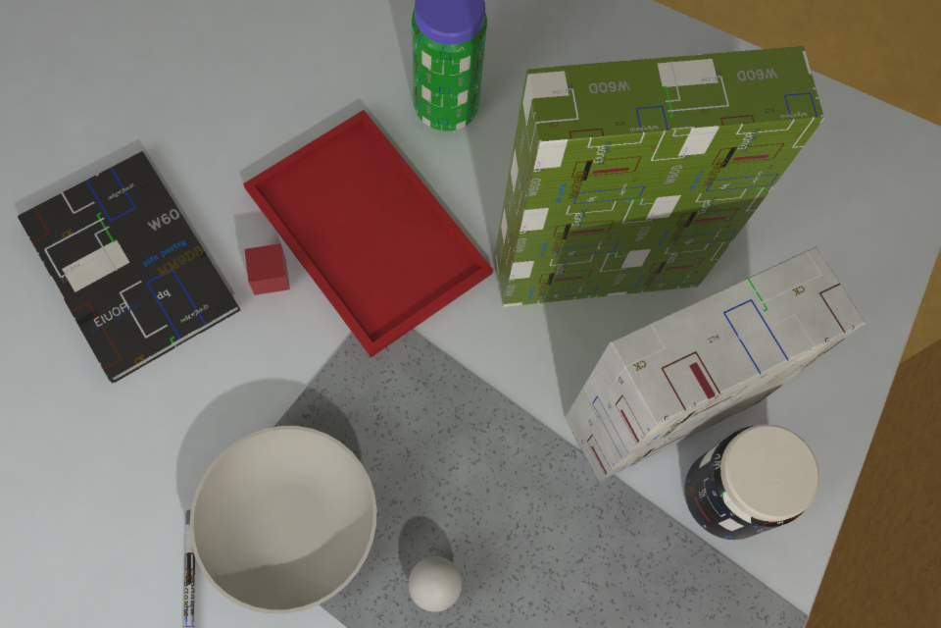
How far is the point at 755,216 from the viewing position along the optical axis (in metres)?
0.909

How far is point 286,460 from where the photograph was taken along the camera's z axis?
2.617 ft

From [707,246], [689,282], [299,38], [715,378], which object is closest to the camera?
[715,378]

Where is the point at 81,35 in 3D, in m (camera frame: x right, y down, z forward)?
(-0.387, -0.277, 0.942)

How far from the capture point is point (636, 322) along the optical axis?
86.7cm

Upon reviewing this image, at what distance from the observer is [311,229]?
2.879 ft

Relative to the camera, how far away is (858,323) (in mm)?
638

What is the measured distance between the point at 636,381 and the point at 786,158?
0.189 m

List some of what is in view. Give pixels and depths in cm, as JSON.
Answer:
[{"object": "cube", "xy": [267, 269], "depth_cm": 83.3}, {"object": "jar", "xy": [448, 61], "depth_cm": 81.0}]

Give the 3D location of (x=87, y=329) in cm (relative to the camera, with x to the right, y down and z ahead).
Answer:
(-33.5, 1.3, 82.8)

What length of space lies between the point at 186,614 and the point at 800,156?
0.701 m

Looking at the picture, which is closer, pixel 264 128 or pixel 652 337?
pixel 652 337

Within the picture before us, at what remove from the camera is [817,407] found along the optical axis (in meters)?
0.847

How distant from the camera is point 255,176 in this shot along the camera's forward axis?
0.885 metres

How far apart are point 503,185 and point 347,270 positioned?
171 millimetres

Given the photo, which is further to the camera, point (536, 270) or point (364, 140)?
point (364, 140)

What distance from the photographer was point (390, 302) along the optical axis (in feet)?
2.811

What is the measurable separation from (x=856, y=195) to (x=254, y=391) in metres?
0.600
